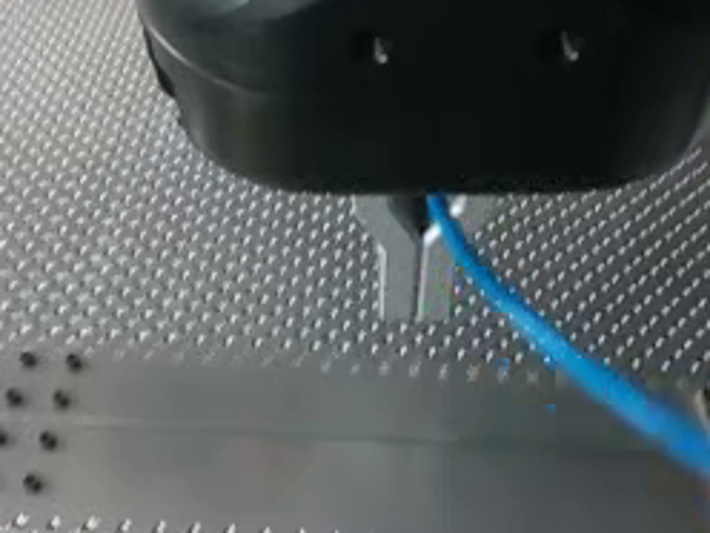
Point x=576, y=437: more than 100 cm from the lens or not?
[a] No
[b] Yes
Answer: [a]
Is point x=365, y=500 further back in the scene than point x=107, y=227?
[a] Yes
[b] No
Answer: [b]
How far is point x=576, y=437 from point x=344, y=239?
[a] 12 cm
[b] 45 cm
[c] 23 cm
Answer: [c]
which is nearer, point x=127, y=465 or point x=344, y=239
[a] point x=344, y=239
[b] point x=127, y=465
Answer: [b]
